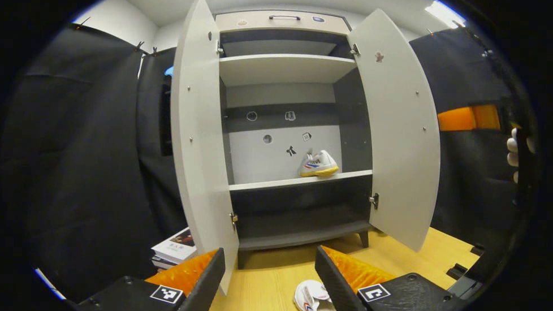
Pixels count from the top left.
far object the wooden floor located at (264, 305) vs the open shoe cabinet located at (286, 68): open shoe cabinet
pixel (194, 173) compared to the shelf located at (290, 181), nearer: pixel (194, 173)
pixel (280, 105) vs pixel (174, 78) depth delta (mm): 506
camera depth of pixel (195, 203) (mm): 226
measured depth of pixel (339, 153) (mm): 748
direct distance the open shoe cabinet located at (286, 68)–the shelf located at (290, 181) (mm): 438
